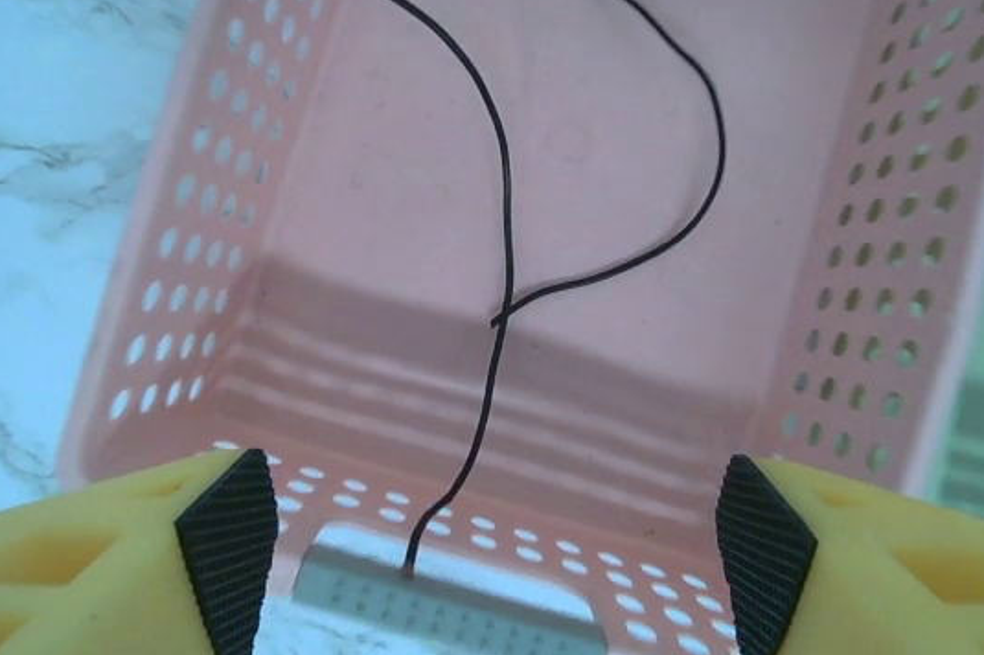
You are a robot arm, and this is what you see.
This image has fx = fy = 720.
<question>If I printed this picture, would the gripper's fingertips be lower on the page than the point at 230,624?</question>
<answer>No.</answer>
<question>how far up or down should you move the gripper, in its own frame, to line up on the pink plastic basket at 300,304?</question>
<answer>Down 0.063 meters.</answer>
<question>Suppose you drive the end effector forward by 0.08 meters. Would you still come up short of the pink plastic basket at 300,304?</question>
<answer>Yes.</answer>
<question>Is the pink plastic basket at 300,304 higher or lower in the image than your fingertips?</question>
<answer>Higher.</answer>
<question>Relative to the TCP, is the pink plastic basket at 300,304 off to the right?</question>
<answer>No.</answer>
